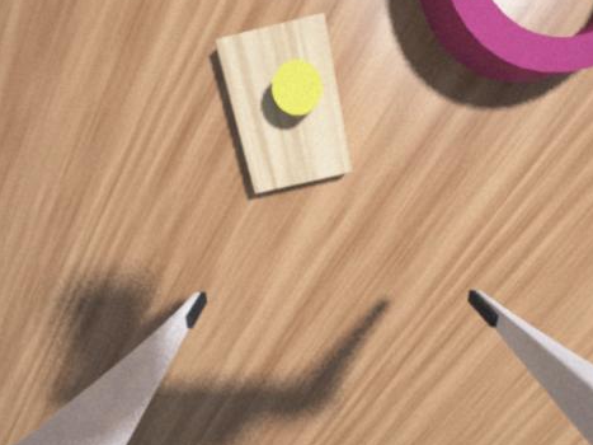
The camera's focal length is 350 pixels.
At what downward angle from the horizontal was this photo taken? About 77 degrees.
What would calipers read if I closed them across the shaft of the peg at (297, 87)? About 19 millimetres.
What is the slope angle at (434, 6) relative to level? About 90 degrees.
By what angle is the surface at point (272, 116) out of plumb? About 90 degrees.
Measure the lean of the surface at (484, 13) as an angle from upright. About 90 degrees.
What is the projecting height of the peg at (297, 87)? About 11 millimetres.
